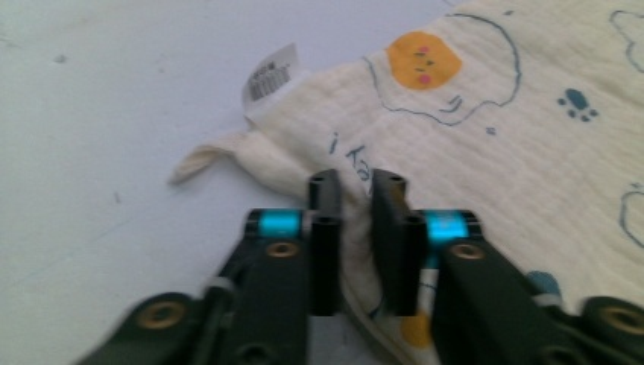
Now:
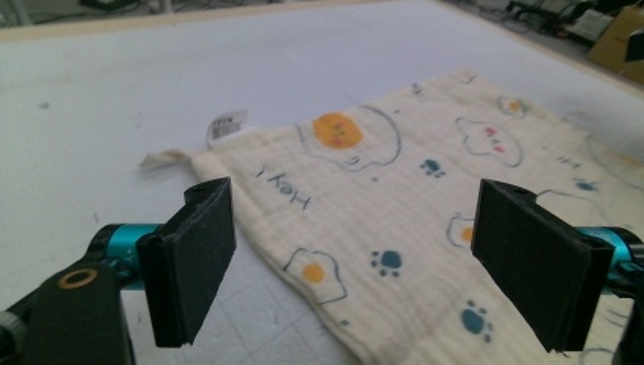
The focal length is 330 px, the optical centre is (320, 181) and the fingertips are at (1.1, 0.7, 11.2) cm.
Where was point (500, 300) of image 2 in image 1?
out of view
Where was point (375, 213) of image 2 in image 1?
[500, 196]
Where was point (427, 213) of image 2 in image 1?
[583, 189]
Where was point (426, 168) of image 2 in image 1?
[567, 104]
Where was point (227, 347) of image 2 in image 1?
out of view
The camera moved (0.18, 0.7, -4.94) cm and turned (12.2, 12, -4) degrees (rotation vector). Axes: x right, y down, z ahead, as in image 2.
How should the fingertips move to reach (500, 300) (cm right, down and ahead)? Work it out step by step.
In image 1: out of view, so can't triangulate
Depth ≈ 15.5 cm
Right of the camera = (x − centre x) × depth / focal length = (500 − 320) × 15.5 / 330 = 8.5 cm
Down from the camera = (y − centre y) × depth / focal length = (300 − 181) × 15.5 / 330 = 5.6 cm
From the fingertips = (right, down, depth) − fingertips = (8.5, 5.6, 15.5) − (1.1, 0.7, 11.2) = (7.4, 4.9, 4.3) cm
If I closed now, would that point be between the fingertips? no
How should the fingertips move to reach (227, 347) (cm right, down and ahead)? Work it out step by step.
In image 1: out of view, so can't triangulate
Depth ≈ 12.1 cm
Right of the camera = (x − centre x) × depth / focal length = (227 − 320) × 12.1 / 330 = -3.4 cm
Down from the camera = (y − centre y) × depth / focal length = (347 − 181) × 12.1 / 330 = 6.1 cm
From the fingertips = (right, down, depth) − fingertips = (-3.4, 6.1, 12.1) − (1.1, 0.7, 11.2) = (-4.5, 5.4, 0.9) cm
If I closed now, would that point be between the fingertips? no
